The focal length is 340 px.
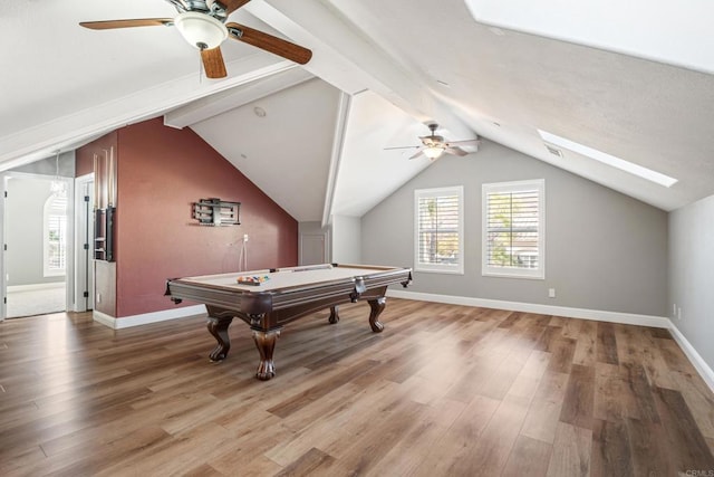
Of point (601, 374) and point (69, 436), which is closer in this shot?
point (69, 436)

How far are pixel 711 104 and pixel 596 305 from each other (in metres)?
4.50

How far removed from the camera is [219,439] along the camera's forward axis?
2.05 metres

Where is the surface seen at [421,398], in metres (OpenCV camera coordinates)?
(0.49, 1.21, 2.60)

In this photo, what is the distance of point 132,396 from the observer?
261cm

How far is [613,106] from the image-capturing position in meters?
1.79

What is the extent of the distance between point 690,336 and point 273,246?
5977mm

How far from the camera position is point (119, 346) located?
12.5 feet

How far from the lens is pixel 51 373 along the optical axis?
120 inches

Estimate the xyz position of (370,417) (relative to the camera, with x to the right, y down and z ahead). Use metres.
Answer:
(0.09, 1.21, 2.32)

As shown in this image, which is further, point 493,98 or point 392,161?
point 392,161

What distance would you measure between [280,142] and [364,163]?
4.29 feet

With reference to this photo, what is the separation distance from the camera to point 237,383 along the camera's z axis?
2.83m

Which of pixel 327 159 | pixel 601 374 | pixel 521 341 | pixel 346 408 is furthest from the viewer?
pixel 327 159

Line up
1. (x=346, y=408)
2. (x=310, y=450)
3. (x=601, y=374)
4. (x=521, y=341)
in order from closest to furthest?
(x=310, y=450), (x=346, y=408), (x=601, y=374), (x=521, y=341)

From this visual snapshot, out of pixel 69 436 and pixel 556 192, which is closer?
pixel 69 436

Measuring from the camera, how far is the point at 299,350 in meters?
3.67

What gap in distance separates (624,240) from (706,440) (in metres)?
3.43

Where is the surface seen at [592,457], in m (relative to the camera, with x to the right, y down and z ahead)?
(1.30, 1.21, 1.90)

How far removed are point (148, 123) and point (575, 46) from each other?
5.28 m

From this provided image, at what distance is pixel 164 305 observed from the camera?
504cm

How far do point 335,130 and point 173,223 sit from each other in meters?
2.82

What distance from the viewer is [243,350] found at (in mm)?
3660
